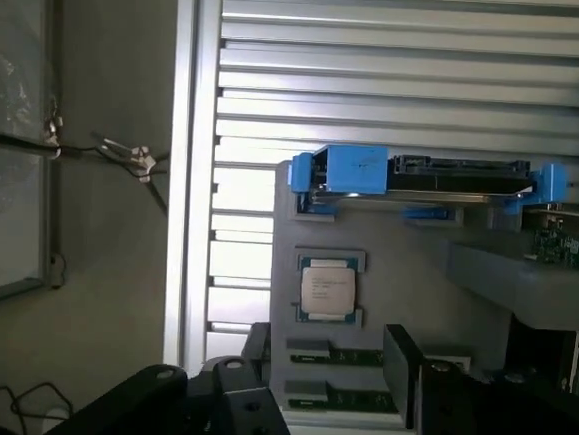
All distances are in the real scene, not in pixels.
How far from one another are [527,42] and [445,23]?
0.069 meters

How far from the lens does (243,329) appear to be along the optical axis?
33.8 centimetres

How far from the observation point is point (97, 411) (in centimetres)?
8.0

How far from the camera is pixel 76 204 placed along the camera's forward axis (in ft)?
3.869

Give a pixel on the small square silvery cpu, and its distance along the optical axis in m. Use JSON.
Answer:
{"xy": [327, 288], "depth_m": 0.312}

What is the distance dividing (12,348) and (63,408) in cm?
24.5

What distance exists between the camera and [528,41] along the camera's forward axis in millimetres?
319

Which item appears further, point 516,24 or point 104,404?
point 516,24

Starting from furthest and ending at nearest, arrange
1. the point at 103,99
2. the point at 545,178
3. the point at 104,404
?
the point at 103,99
the point at 545,178
the point at 104,404

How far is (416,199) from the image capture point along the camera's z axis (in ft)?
0.602

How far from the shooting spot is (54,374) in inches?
47.66

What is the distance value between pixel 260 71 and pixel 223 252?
6.10 inches

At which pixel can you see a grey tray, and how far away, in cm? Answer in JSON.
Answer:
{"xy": [416, 280], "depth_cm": 32.2}

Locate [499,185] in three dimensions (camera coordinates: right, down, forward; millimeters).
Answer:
(93, -14, 173)

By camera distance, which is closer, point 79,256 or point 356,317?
point 356,317

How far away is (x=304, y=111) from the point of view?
329mm

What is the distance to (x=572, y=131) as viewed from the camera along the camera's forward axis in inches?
12.63

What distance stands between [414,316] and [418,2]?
0.259 m

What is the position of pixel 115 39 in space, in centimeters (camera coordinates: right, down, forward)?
(-49.7, -50.9, 112.9)
